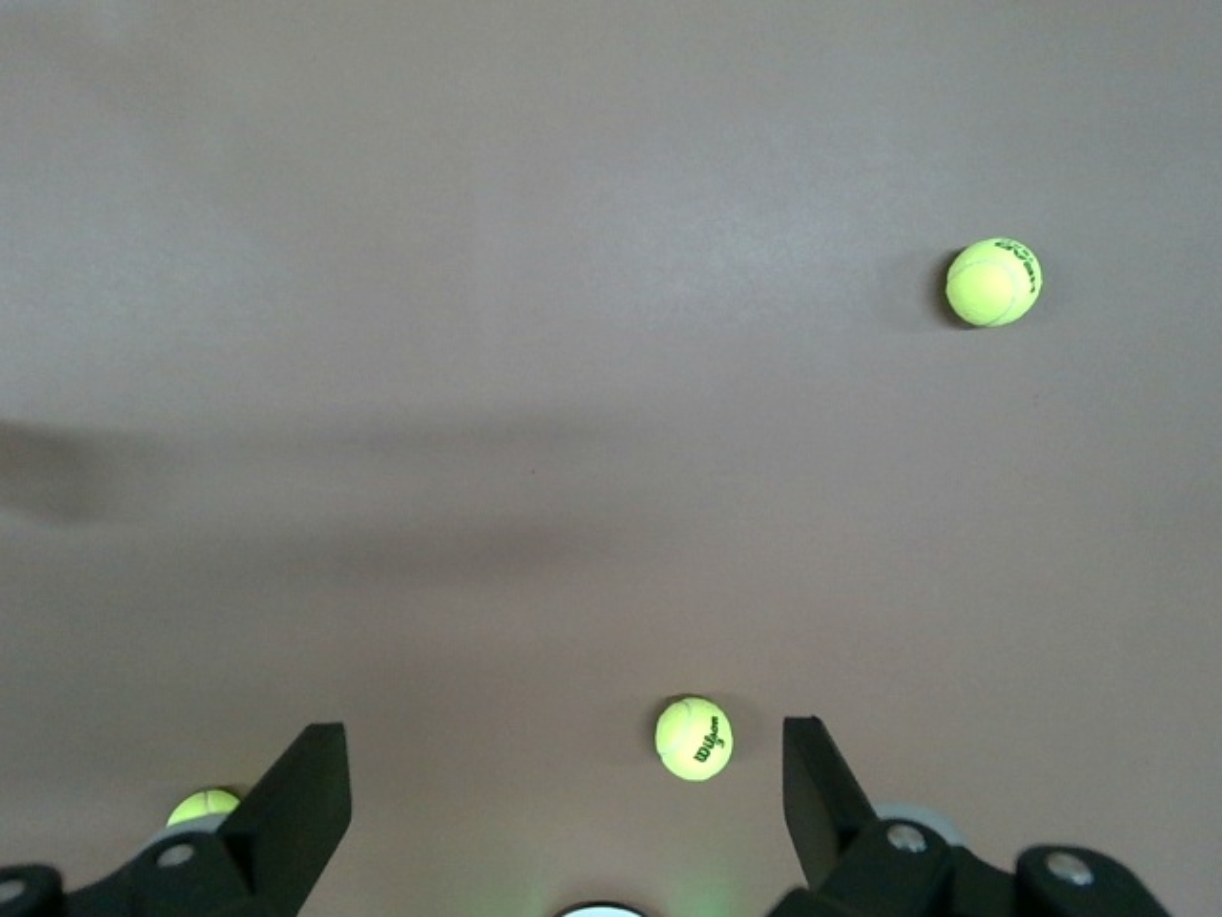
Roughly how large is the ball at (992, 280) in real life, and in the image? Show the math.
True size ~ 6.3 cm
Edges: (975, 246), (1012, 319)
Size in the image = sqrt((1012 - 975)**2 + (319 - 246)**2) = 82 px
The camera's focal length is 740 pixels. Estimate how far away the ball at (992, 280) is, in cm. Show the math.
Distance from the camera = focal length * true size / size in the image = 740 * 6.3 / 82 = 56.9 cm
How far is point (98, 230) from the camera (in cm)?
61.1
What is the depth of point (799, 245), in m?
0.600
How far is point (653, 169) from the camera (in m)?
0.591
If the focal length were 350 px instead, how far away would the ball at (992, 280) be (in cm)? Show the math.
Distance from the camera = focal length * true size / size in the image = 350 * 6.3 / 82 = 26.9 cm
